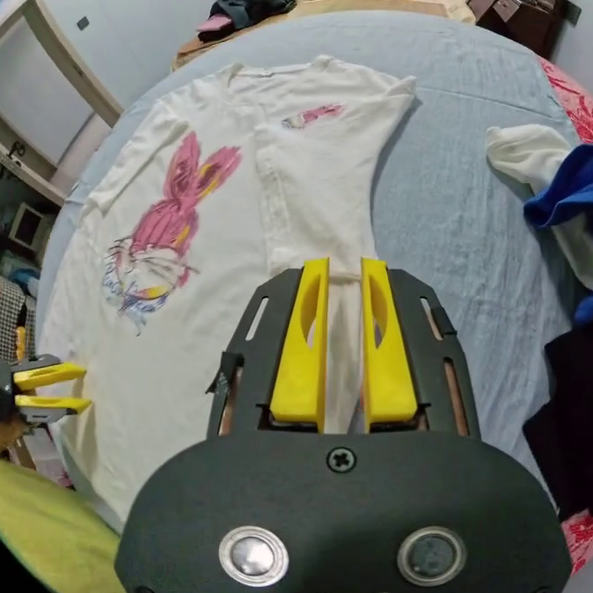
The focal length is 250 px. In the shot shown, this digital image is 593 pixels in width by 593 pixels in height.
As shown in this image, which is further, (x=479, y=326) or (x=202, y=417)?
(x=202, y=417)

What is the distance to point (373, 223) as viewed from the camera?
22.6cm

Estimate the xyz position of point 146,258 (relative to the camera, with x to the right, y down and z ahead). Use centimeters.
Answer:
(-21.0, -4.7, 31.0)

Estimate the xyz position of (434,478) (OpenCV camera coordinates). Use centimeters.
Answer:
(2.7, 4.1, 4.0)

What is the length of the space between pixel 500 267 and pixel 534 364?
0.10m

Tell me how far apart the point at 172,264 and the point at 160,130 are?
32.7 cm

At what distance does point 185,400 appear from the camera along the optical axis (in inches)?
9.70

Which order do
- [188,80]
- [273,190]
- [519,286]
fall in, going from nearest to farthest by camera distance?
[519,286] → [273,190] → [188,80]

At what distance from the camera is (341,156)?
0.25 meters

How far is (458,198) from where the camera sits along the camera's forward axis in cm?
20.3

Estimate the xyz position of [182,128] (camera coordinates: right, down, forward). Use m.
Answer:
(-0.226, -0.296, 0.370)

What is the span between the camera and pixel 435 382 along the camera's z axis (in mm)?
63

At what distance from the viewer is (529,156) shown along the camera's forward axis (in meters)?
0.15

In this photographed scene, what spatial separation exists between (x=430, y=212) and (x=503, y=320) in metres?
0.13

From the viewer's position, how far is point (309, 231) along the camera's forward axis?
0.24m

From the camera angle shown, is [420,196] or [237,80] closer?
[420,196]

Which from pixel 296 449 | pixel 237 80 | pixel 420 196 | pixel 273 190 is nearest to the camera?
pixel 296 449

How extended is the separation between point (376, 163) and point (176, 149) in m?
0.34

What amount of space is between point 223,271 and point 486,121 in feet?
1.28

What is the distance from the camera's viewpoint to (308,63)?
12.78 inches

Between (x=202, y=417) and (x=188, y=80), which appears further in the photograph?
(x=188, y=80)

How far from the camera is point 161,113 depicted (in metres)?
0.42

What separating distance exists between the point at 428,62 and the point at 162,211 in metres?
0.50
